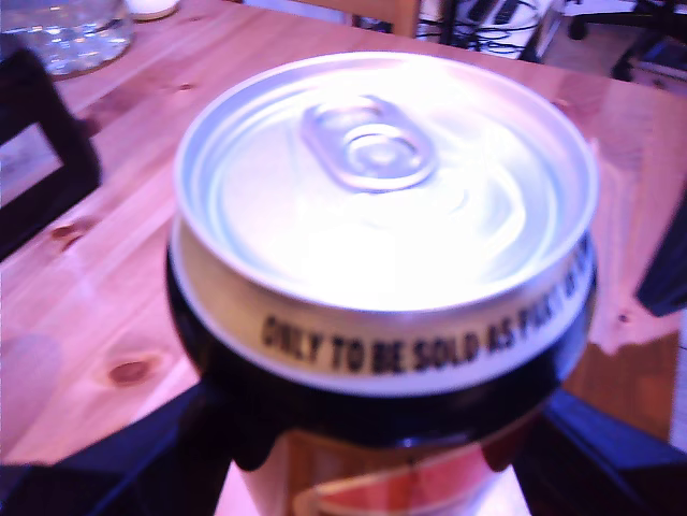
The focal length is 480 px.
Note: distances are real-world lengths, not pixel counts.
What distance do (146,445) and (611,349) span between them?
0.29 m

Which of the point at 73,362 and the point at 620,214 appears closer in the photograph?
the point at 73,362

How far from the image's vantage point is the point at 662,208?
0.38 m

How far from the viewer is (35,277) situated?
35.0cm

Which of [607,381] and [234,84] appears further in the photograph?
[234,84]

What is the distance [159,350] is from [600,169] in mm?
374

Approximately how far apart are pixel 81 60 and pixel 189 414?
56.7 centimetres

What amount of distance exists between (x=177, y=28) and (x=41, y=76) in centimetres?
31.2

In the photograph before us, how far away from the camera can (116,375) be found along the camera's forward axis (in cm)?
29.8

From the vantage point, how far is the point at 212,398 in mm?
105

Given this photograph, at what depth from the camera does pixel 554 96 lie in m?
0.49

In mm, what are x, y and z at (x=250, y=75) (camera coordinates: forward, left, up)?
(533, 110, 205)

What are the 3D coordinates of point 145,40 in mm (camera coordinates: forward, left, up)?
(594, 250, 272)

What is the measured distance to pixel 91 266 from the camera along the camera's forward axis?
0.36 metres

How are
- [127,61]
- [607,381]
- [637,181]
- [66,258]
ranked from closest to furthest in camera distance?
[607,381]
[66,258]
[637,181]
[127,61]

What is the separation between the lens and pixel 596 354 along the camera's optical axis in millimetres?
300

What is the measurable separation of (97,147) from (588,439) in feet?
1.57

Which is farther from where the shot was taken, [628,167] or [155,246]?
[628,167]

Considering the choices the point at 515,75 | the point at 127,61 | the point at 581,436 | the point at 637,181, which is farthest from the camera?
the point at 127,61

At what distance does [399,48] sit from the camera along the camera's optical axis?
1.846 ft

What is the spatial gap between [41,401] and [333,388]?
29.5 cm

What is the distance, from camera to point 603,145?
434 millimetres

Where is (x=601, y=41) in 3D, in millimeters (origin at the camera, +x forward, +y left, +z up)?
(2022, -1040, 922)
